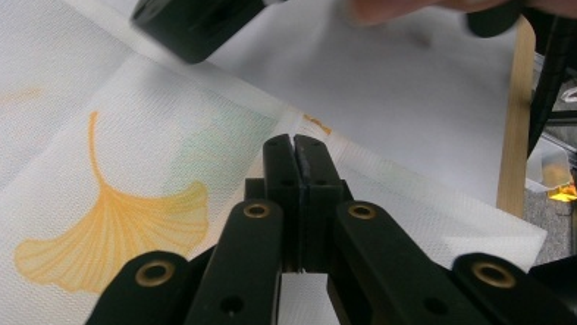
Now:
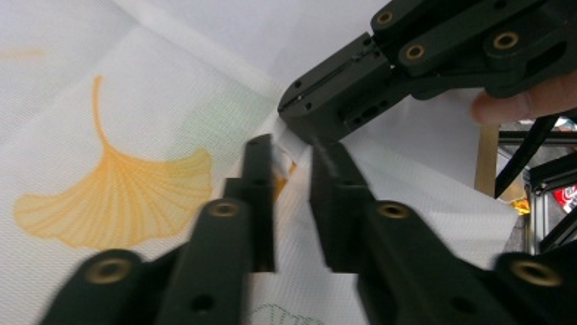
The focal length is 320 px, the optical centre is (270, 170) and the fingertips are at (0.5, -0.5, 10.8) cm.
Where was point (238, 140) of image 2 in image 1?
[235, 169]
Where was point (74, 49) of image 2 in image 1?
[70, 85]
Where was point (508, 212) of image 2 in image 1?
[534, 232]
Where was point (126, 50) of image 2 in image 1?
[122, 82]
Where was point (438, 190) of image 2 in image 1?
[456, 209]
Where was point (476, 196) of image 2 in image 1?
[499, 216]
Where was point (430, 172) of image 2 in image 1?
[445, 189]
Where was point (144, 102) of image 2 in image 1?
[139, 135]
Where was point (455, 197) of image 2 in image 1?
[475, 218]
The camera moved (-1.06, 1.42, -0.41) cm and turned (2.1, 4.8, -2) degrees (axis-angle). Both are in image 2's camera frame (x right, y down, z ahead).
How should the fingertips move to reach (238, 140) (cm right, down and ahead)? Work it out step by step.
Match in image 1: (235, 169)
Lens distortion: small
Without the rotation = (235, 169) rotated by (-2.1, -4.8, 2) degrees = (207, 179)
Parallax in y = 179 - 140 = 39 px
Pixels from centre = 179 - 170 = 9 px
Depth = (focal length × move down - pixels from centre × move ahead) / parallax = (320 × 1.42 - 9 × (-0.41)) / 39 = (454.4 - (-3.69)) / 39 = 458.09 / 39 = 11.7 cm
Right of the camera = (x - centre x) × depth / focal length = (238 - 270) × 11.7 / 320 = -1.2 cm
Down from the camera = (y - centre y) × depth / focal length = (140 - 170) × 11.7 / 320 = -1.1 cm
Offset = (right, down, depth) - fingertips = (-1.2, -1.1, 11.7) - (0.5, -0.5, 10.8) = (-1.7, -0.6, 0.9) cm
Would the fingertips close on that exact spot? maybe
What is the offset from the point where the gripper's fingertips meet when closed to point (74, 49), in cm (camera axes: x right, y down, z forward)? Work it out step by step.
Match in image 1: (70, 85)
Lens distortion: small
Without the rotation = (70, 85) rotated by (-2.1, -4.8, 2) degrees = (36, 85)
Parallax in x = 36 - 74 = -38 px
Pixels from centre = 36 - 270 = -234 px
Depth = (focal length × move right - pixels from centre × move ahead) / parallax = (320 × (-1.06) - (-234) × (-0.41)) / (-38) = (-339.2 - 95.94) / (-38) = -435.14 / (-38) = 11.5 cm
Right of the camera = (x - centre x) × depth / focal length = (74 - 270) × 11.5 / 320 = -7.0 cm
Down from the camera = (y - centre y) × depth / focal length = (49 - 170) × 11.5 / 320 = -4.3 cm
Offset = (right, down, depth) - fingertips = (-7.0, -4.3, 11.5) - (0.5, -0.5, 10.8) = (-7.5, -3.8, 0.7) cm
Would the fingertips close on that exact spot? no
